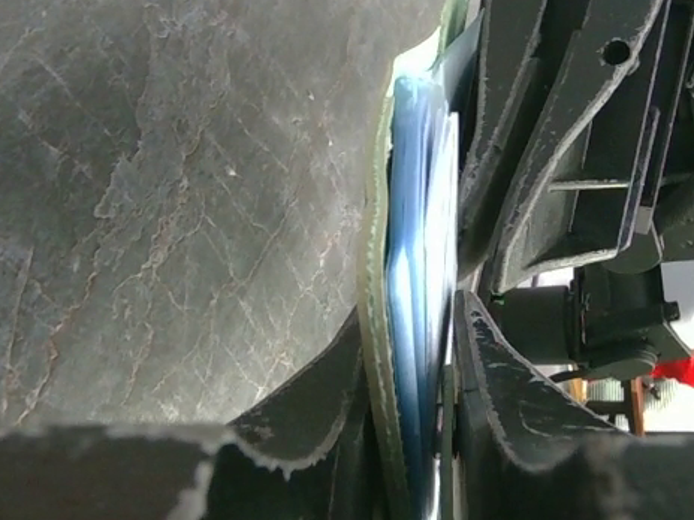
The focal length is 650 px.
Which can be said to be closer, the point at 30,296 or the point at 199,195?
the point at 30,296

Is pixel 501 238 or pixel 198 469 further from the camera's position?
pixel 501 238

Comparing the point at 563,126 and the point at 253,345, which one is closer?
the point at 563,126

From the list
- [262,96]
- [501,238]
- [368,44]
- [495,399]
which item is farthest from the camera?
[368,44]

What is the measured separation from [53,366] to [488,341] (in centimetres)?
10.6

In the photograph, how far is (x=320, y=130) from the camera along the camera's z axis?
288mm

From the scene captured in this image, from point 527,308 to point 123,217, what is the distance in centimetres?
36.1

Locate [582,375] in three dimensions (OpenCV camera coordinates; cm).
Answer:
(16.7, 8.2, 44.4)

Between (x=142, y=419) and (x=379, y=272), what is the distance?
0.11 metres

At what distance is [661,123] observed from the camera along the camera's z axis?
20.4 cm

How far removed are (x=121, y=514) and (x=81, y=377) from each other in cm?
14.5

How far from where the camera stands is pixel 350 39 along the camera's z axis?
32.4 centimetres

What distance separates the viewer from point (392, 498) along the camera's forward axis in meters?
0.10

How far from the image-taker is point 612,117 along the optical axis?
0.630 ft

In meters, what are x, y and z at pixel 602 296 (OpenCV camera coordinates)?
(0.182, 0.026, 0.444)

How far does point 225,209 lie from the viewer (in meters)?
0.22

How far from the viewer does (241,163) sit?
0.23 m

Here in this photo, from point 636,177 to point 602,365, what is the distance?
0.28m

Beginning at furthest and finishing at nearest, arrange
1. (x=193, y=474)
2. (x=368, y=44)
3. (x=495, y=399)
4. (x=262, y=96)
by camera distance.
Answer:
(x=368, y=44) → (x=262, y=96) → (x=495, y=399) → (x=193, y=474)

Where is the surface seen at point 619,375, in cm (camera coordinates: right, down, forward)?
(19.3, 8.2, 44.0)

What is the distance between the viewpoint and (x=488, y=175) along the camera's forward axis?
0.542ft

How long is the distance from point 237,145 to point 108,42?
0.195 ft

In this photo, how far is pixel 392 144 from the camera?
10.2cm
